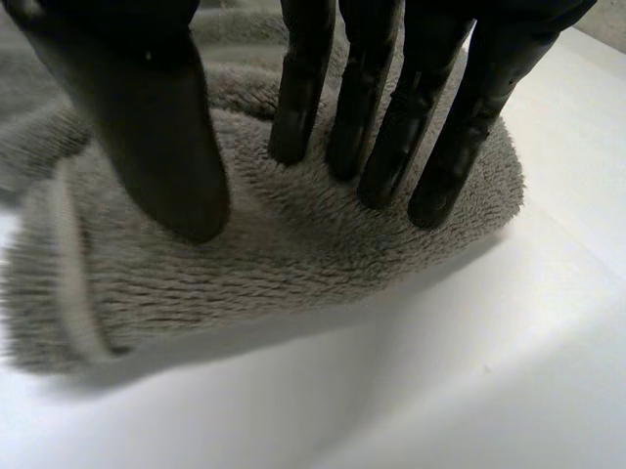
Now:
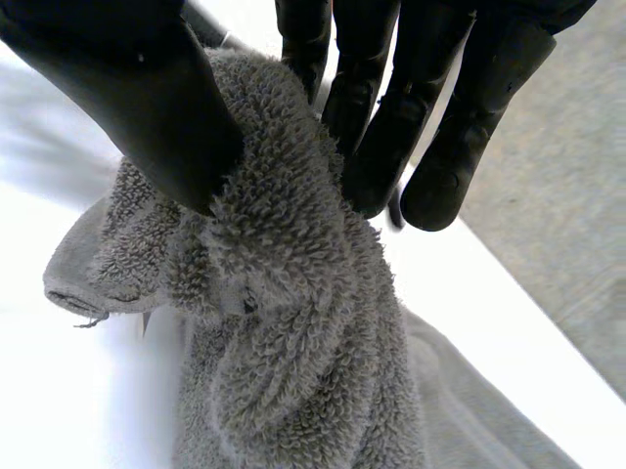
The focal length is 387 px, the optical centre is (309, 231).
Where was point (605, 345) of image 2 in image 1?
out of view
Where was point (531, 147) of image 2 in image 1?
out of view
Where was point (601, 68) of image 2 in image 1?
out of view
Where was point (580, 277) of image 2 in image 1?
out of view
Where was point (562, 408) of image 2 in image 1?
out of view
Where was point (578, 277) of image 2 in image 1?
out of view
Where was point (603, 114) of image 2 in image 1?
out of view
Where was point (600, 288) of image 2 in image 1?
out of view
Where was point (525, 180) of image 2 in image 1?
out of view
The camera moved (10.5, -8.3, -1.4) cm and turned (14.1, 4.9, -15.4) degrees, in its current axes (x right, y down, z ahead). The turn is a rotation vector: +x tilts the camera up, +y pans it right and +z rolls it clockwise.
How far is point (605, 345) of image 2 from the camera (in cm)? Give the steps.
In image 1: out of view, so can't triangulate
Estimated depth ≈ 58.7 cm
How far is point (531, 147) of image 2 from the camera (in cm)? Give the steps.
In image 1: out of view, so can't triangulate
Estimated depth ≈ 72.2 cm
